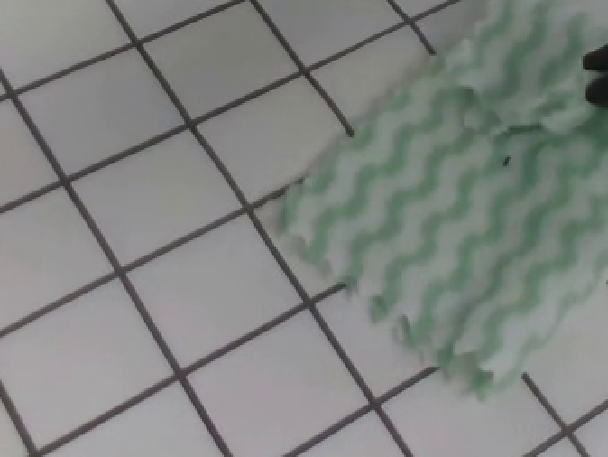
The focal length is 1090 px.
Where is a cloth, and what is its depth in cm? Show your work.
Pixel: (486, 197)
Endpoints: (399, 87), (605, 279)
Size in pixels = sqrt((605 - 399)^2 + (279 - 87)^2) = 282 px
True size: about 10.2 cm
Depth = focal length * true size / size in pixels = 1090 * 10.2 / 282 = 39.4 cm
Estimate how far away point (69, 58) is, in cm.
39.6
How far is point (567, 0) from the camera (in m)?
0.438
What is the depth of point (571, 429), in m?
0.351
